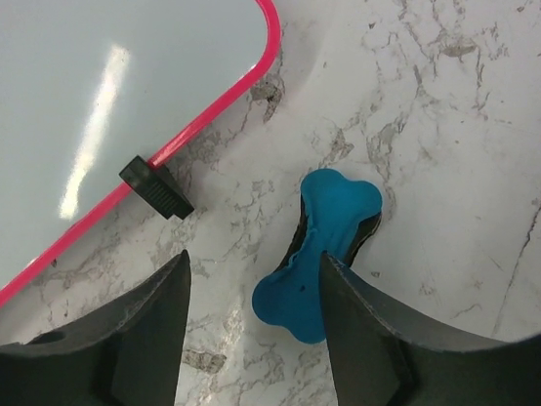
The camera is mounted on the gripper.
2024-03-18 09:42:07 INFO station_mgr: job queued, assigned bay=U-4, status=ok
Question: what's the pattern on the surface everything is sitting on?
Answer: grey marble-like veining

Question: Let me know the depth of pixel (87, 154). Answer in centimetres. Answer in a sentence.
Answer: The depth is 18 cm.

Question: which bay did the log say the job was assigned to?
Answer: The job was assigned to bay U-4.

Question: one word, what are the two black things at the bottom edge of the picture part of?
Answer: gripper

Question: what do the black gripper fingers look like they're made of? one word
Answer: plastic

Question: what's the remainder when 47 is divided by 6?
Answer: The remainder is 5.

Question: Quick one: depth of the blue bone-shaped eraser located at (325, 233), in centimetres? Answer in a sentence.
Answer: It's 16 cm away.

